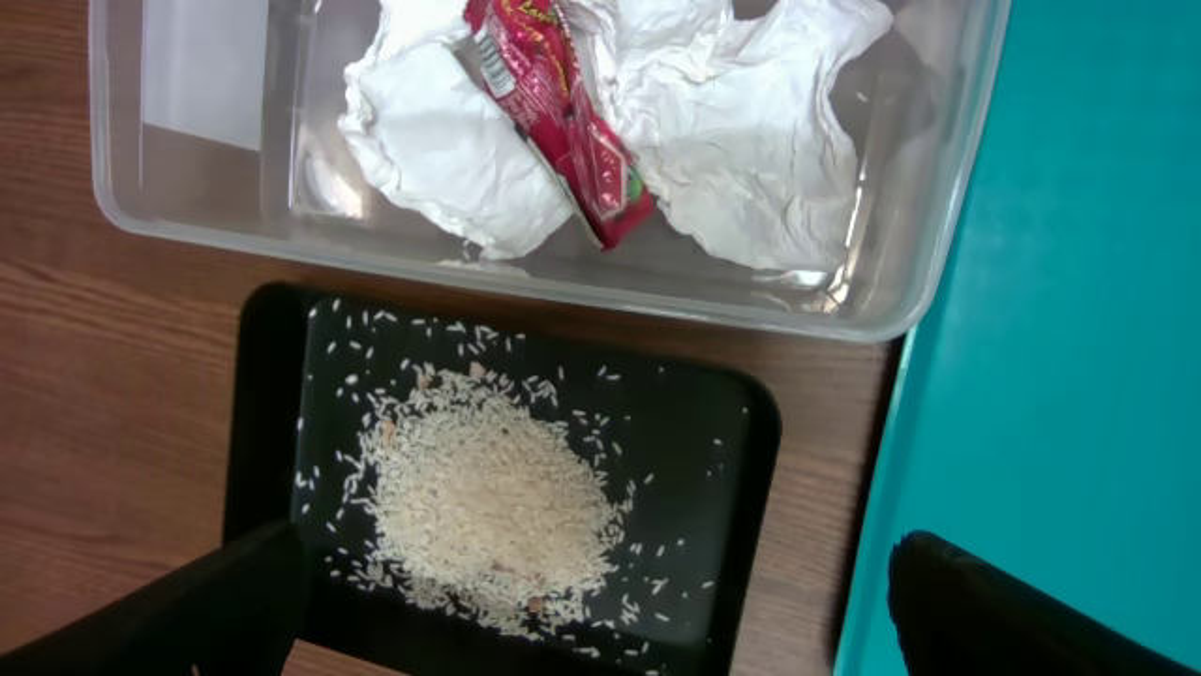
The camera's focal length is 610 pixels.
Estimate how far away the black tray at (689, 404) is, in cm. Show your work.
Physical size ≈ 27.6 cm
Opposite edges: (232, 455), (753, 558)
Size in pixels = sqrt((753 - 232)^2 + (558 - 455)^2) = 531 px
Depth = focal length * physical size / size in pixels = 610 * 27.6 / 531 = 31.7 cm
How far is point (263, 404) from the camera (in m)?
0.329
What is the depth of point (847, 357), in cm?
28.6
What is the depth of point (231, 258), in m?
0.354
